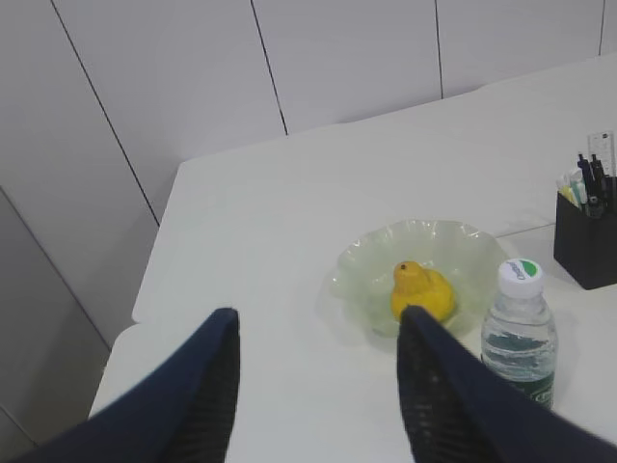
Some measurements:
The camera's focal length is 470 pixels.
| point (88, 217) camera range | 125.7 cm |
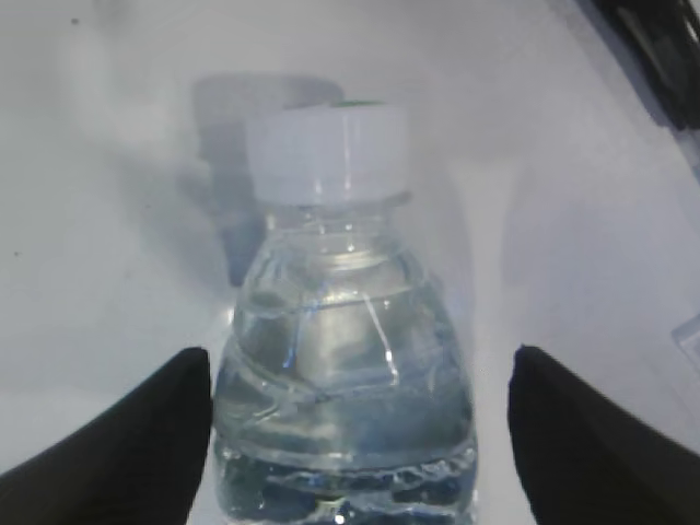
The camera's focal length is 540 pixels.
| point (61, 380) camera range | 15.6 cm |
